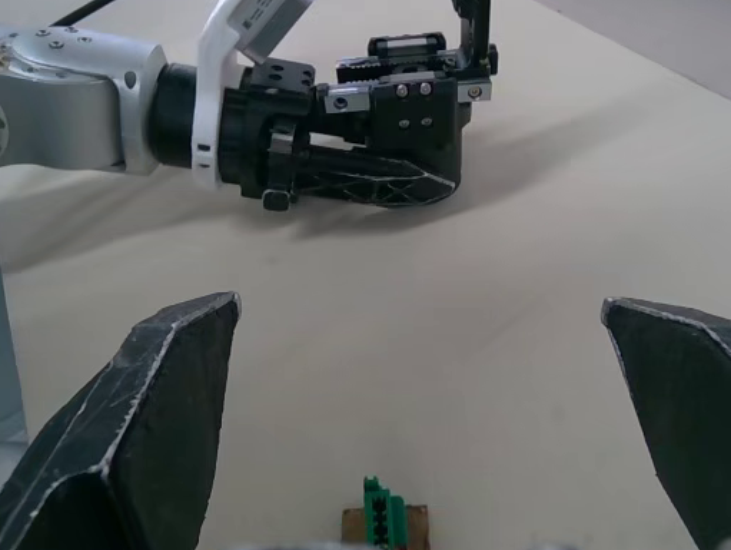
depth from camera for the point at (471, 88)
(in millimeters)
~241 millimeters
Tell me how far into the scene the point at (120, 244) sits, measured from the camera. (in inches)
~10.6 inches
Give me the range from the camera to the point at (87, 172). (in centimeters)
~30.9 centimeters
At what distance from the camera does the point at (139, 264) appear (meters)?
~0.258 meters
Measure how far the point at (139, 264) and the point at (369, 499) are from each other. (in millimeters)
~154 millimeters
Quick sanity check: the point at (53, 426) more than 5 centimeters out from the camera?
yes
